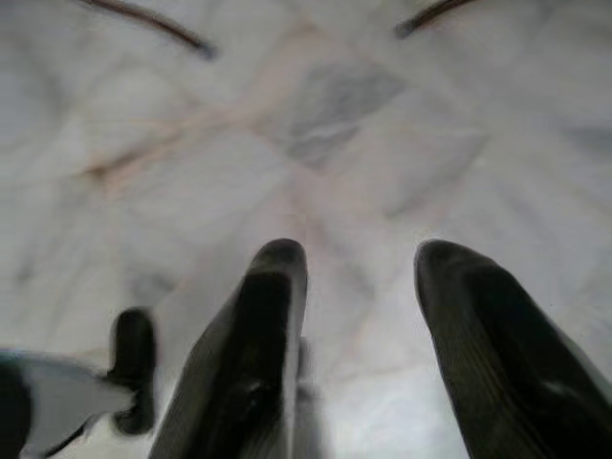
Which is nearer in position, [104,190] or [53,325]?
[53,325]

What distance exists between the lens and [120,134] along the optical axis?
0.781 m

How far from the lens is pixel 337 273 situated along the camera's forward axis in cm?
65.0

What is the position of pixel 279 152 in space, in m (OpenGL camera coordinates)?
(-0.050, 0.139, -0.727)

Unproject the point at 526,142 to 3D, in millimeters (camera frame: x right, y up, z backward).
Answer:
(444, 168, -773)

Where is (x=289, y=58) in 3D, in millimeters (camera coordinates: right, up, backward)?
(-35, 348, -798)

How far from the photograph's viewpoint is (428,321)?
0.091 m

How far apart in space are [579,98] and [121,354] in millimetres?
980

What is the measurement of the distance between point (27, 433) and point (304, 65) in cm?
72.7

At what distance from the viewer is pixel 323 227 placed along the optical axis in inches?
26.52

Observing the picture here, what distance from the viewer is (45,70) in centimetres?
82.5

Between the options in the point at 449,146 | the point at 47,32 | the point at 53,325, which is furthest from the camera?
the point at 47,32

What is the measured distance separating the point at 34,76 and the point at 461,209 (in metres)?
0.917

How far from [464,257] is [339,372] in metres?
0.571

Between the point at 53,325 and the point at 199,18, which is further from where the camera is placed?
the point at 199,18

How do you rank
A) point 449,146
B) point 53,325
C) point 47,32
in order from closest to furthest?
point 53,325 < point 449,146 < point 47,32

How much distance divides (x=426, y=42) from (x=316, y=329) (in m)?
0.629

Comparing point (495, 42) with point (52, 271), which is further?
point (495, 42)

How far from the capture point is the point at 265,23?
2.697ft

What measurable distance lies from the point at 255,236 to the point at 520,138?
566 mm

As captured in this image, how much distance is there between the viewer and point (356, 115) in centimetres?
75.0

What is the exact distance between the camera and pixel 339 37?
2.648ft

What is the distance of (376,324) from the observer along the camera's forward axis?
2.048 ft
